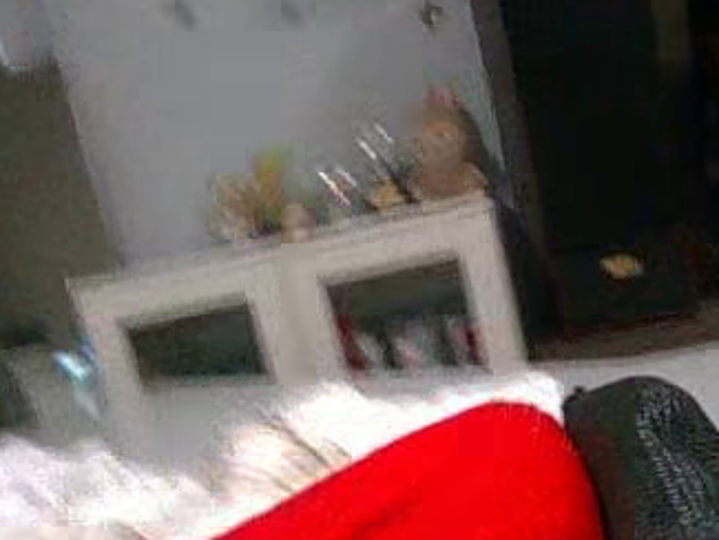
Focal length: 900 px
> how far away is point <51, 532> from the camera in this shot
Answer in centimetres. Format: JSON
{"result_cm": 59.5}
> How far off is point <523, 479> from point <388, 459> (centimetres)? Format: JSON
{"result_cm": 1.1}
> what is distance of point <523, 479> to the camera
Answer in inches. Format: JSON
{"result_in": 2.7}
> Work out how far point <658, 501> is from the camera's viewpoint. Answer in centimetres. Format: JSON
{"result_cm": 6.7}
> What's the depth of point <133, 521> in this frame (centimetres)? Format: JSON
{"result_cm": 57.3}
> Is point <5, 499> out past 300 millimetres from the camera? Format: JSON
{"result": true}
